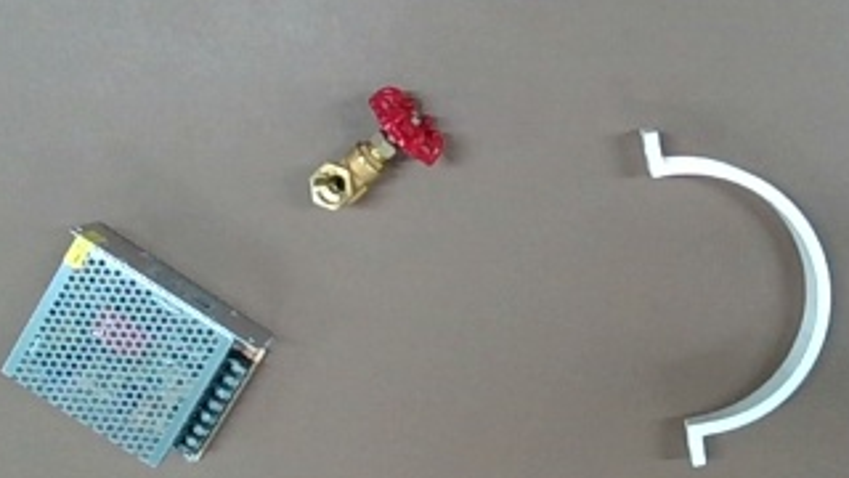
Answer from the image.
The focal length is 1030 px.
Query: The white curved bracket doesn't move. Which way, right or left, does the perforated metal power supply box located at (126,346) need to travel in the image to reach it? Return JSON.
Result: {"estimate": "right"}
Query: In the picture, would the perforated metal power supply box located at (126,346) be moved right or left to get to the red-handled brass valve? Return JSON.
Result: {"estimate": "right"}
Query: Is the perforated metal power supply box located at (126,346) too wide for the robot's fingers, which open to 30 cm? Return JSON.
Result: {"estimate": false}
